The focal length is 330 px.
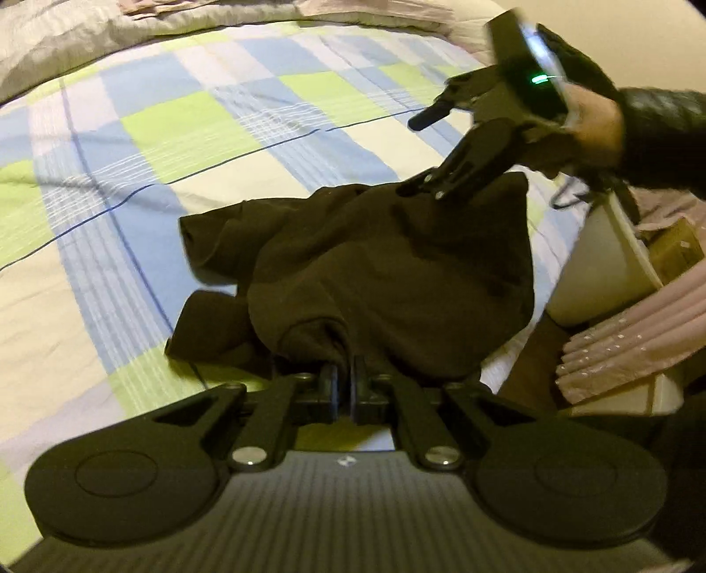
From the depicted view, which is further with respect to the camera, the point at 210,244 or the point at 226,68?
the point at 226,68

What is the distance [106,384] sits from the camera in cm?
19.8

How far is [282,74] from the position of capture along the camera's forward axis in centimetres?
44.4

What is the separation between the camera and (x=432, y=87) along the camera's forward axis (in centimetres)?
61.7

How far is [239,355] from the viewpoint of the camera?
229mm

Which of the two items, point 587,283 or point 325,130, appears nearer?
point 325,130

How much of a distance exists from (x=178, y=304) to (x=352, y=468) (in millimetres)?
239

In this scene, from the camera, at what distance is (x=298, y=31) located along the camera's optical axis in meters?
0.56

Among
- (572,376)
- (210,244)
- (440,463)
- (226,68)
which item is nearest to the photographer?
(440,463)

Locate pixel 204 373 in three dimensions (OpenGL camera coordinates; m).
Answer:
(-0.115, -0.060, -0.234)

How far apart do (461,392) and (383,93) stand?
0.58 meters

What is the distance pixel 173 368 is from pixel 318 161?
28.4 centimetres

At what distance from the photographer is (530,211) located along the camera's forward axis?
51.5 cm

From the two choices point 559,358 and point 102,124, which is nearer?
point 102,124

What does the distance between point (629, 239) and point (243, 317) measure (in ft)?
3.61

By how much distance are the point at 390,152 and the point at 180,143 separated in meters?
0.28

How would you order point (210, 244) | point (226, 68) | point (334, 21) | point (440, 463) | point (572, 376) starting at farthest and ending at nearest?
point (572, 376) → point (334, 21) → point (226, 68) → point (210, 244) → point (440, 463)

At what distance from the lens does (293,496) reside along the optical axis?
51 millimetres

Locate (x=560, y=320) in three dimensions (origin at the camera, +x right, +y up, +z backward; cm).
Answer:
(80.9, -9.6, -110.7)

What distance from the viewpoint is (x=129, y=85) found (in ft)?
1.07

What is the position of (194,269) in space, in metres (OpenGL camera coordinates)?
(-0.139, 0.023, -0.266)

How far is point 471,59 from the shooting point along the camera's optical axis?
0.92m

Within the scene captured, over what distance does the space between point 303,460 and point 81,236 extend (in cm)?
31.8
